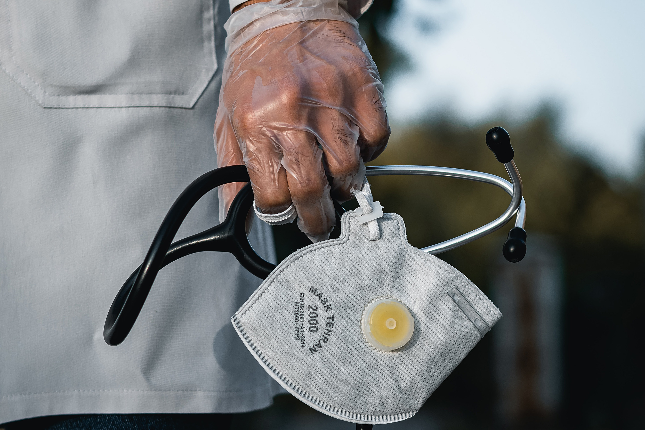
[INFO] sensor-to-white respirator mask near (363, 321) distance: 39.3 cm
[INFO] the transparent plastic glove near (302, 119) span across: 10.3 cm
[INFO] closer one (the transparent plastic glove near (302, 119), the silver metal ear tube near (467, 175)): the transparent plastic glove
